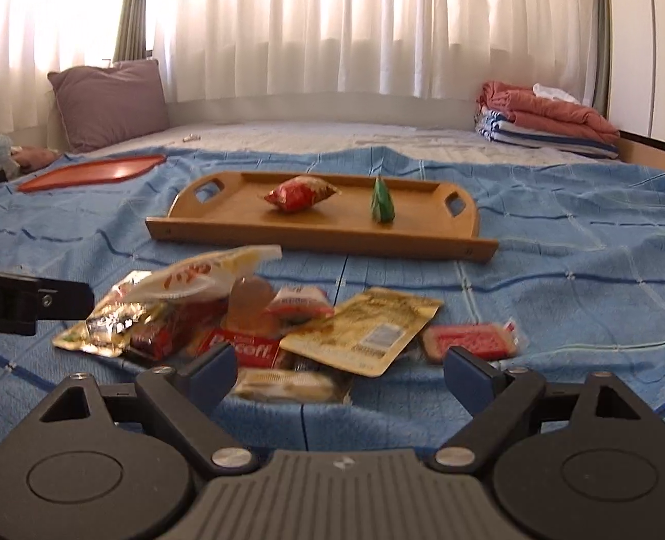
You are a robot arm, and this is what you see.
Depth-wise, which is further back, the surface at (140,402) or the surface at (87,340)?
the surface at (87,340)
Report the depth value at the surface at (396,379).
approx. 21.1 centimetres
The surface at (85,173) to the surface at (175,292), how far?
approx. 79.2 centimetres
Tell me how far into the scene the surface at (74,400) sits, measured from the camera.
approx. 7.3 centimetres
